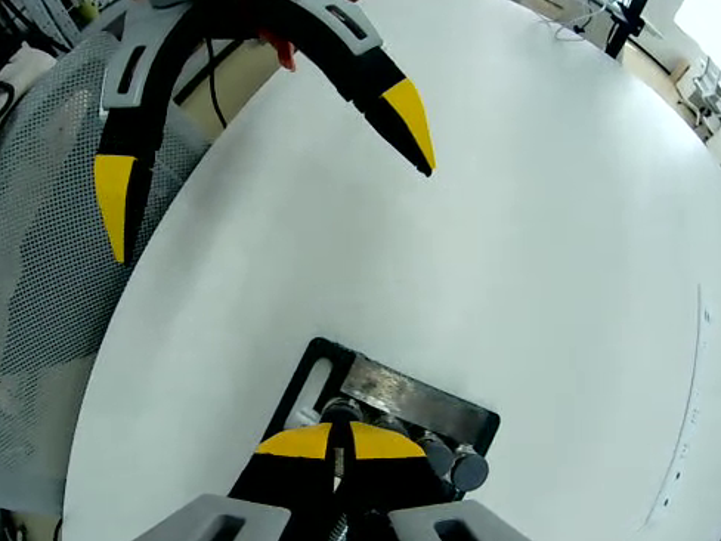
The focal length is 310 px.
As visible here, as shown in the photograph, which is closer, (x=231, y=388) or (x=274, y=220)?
(x=231, y=388)

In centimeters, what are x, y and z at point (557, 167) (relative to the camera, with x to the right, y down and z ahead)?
(19.3, -9.9, 24.9)

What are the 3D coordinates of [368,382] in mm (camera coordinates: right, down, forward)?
(5, 55, 148)

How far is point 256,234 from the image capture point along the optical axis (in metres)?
0.218

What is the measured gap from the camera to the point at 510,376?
193 millimetres

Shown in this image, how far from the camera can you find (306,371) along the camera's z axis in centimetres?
18.5

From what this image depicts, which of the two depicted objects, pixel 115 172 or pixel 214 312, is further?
pixel 214 312

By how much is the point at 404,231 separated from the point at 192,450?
0.218m

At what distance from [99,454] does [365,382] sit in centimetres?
23.8

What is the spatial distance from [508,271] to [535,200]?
0.076m

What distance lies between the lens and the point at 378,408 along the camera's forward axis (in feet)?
0.471

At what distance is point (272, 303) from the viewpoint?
0.203 metres

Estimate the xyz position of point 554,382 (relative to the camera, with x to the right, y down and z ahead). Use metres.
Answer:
(0.147, 0.081, 0.191)

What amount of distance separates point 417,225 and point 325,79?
0.594ft

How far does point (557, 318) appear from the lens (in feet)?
0.675

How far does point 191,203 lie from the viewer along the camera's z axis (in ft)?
0.737

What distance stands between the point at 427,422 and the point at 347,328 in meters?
0.081

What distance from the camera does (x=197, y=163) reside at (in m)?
0.248

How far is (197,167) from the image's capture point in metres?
0.236

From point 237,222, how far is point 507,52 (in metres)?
0.397

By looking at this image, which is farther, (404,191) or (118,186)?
(404,191)
